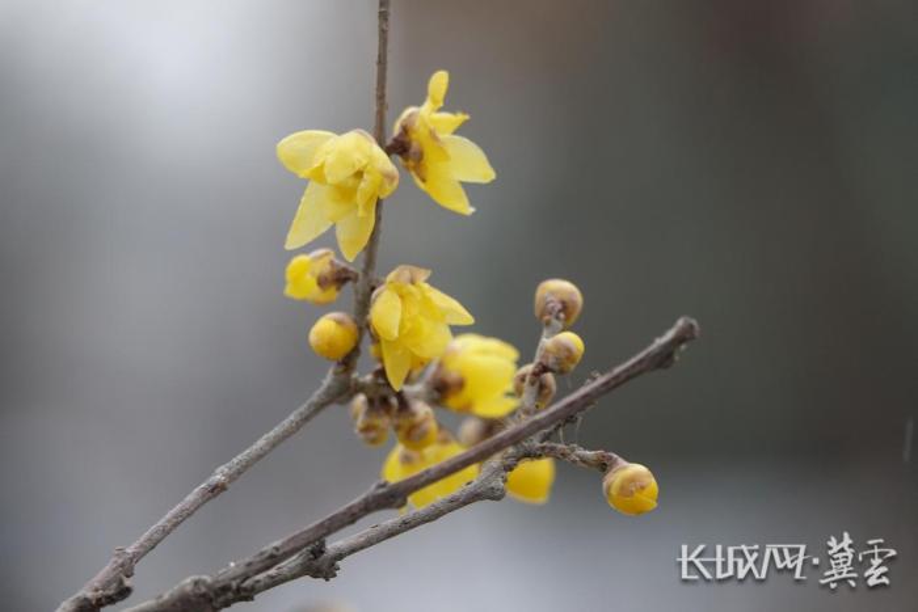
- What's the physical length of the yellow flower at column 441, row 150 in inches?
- 0.9 in.
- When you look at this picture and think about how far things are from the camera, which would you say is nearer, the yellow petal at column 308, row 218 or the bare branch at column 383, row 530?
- The bare branch.
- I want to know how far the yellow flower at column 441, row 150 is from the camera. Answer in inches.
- 10.5 in.
